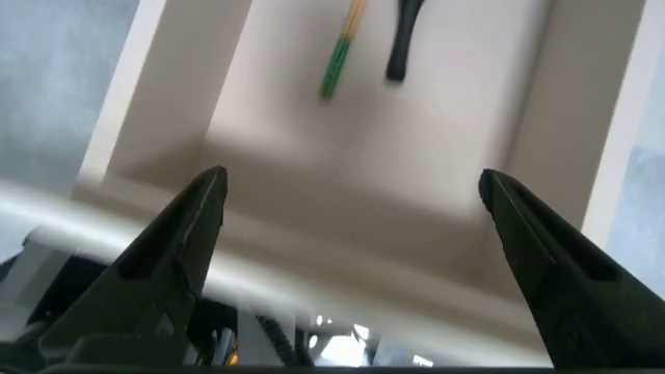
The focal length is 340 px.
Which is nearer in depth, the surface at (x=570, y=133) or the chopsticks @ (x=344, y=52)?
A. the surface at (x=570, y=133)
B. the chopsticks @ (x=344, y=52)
A. the surface at (x=570, y=133)
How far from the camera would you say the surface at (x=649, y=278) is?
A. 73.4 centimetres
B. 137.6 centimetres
A. 73.4 centimetres
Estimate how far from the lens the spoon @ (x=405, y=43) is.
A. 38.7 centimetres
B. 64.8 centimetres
A. 38.7 centimetres
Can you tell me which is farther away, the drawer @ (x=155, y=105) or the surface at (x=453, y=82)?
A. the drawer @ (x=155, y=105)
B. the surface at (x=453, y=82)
B. the surface at (x=453, y=82)
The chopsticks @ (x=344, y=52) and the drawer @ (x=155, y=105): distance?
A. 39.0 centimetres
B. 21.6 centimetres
B. 21.6 centimetres
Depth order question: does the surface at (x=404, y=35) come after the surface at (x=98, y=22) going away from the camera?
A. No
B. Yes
A. No
